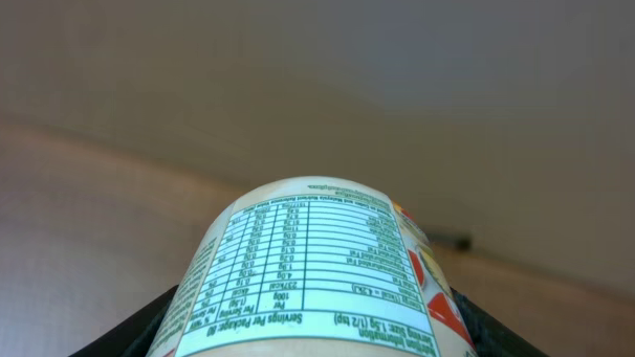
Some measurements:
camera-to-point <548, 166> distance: 245 millimetres
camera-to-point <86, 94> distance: 287 millimetres
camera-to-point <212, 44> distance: 231 millimetres
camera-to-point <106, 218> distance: 283 millimetres
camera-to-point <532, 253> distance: 313 millimetres
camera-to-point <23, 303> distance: 228 millimetres
